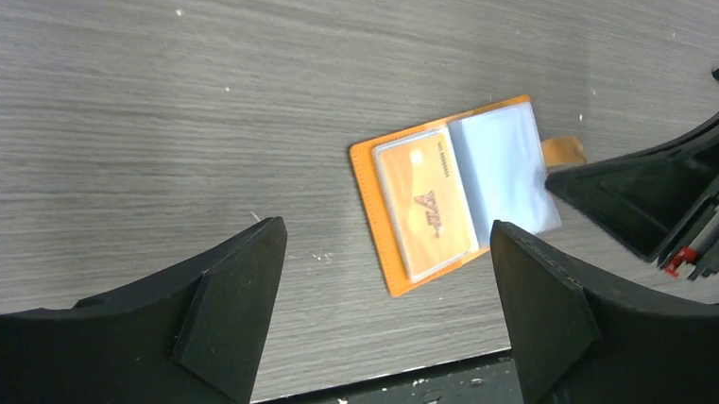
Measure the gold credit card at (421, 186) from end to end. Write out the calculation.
Actual size ~ 9.3 cm
Opposite edges: (409, 137), (443, 266)
Size in the image = sqrt((443 - 409)**2 + (266 - 137)**2) = 133 px
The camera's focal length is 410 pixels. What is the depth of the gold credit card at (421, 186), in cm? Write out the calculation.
Distance = focal length * actual size / size in the image = 410 * 9.3 / 133 = 28.7 cm
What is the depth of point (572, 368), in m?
0.083
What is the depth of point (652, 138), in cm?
40.4
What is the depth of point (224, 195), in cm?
22.5
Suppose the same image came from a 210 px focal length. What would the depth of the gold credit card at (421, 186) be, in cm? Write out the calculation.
Distance = focal length * actual size / size in the image = 210 * 9.3 / 133 = 14.7 cm
